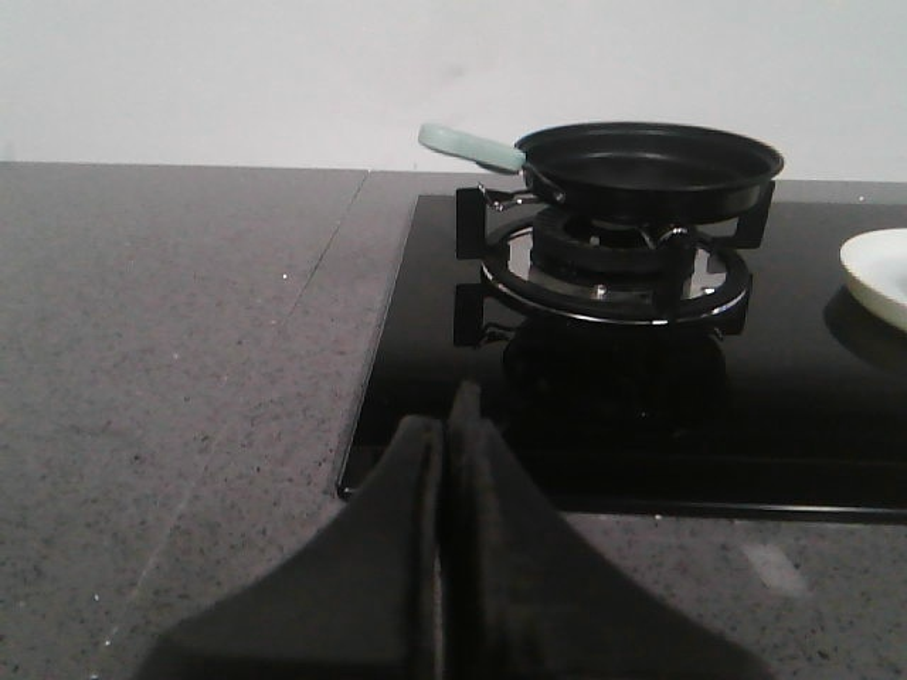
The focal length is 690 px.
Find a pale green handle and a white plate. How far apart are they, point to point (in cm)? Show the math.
Pale green handle: at (502, 156), depth ≈ 37.9 cm
White plate: at (873, 255), depth ≈ 48.2 cm
Difference across the image ≈ 26.6 cm
Depth difference = 48.2 - 37.9 = 10.3 cm
Straight-line distance = √(difference across the image² + depth difference²) = √(26.6² + 10.3²) = 28.5 cm
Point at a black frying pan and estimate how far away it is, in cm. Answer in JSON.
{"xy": [641, 173], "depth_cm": 50.1}
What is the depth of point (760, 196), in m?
0.408
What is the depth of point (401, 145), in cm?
72.8
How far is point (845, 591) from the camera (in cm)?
24.1
